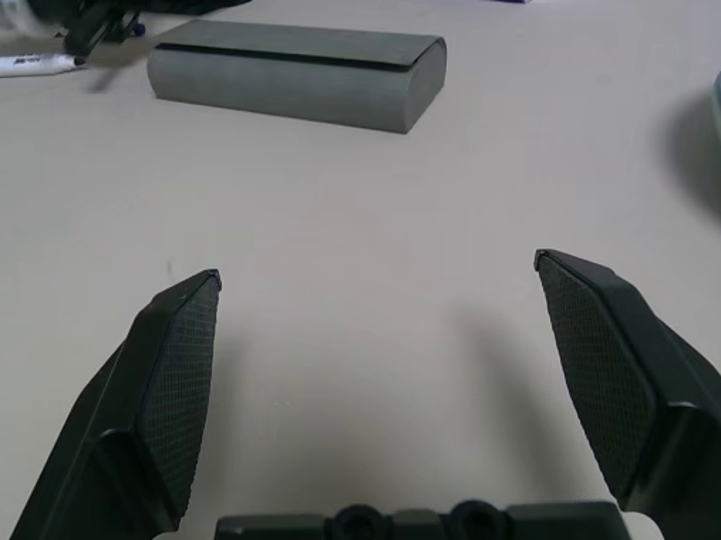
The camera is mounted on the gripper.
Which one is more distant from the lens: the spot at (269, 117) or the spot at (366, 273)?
the spot at (269, 117)
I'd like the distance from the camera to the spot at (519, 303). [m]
0.178 m
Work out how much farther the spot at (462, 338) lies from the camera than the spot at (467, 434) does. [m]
0.024 m
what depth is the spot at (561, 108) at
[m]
0.273 m
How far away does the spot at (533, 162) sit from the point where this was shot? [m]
0.238 m
